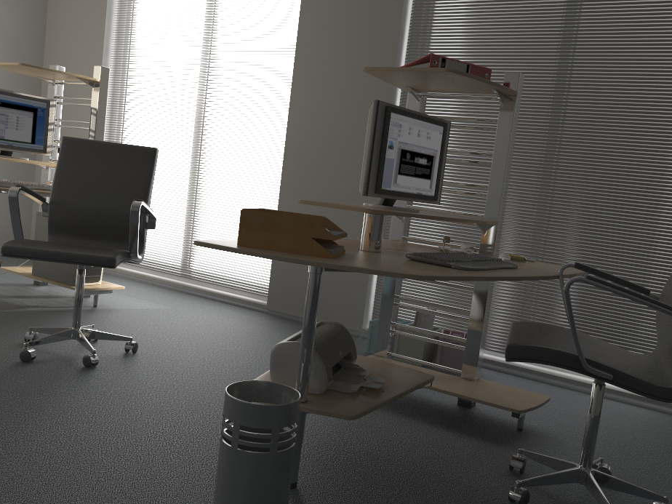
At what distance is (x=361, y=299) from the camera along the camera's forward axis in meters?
4.29

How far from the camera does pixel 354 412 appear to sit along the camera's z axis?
1.96 metres

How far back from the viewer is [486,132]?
3.90 meters

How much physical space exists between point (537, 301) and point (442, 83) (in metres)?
1.58

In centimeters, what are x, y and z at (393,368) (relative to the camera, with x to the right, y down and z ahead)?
(22, 46, 252)

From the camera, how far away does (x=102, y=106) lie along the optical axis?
4347mm

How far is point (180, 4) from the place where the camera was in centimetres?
533

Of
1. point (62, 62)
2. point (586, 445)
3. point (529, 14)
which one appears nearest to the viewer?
point (586, 445)

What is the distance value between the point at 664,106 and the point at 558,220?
80cm

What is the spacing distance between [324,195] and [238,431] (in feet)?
9.43

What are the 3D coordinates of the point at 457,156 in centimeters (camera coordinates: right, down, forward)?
(75, -60, 401)

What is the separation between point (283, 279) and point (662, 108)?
262cm

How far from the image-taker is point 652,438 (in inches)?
114

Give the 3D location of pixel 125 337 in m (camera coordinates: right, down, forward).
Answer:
(-1.06, 0.43, 3.25)

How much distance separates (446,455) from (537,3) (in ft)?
8.78

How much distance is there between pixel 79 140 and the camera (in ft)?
11.0

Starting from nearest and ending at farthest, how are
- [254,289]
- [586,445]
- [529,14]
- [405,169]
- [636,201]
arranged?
[586,445], [405,169], [636,201], [529,14], [254,289]

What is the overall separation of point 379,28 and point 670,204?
207 centimetres

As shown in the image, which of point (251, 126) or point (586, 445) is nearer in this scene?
point (586, 445)

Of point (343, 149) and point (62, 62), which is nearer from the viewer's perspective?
point (343, 149)

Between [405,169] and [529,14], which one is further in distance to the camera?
[529,14]

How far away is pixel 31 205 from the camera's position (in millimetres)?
6065

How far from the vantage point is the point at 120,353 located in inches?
128
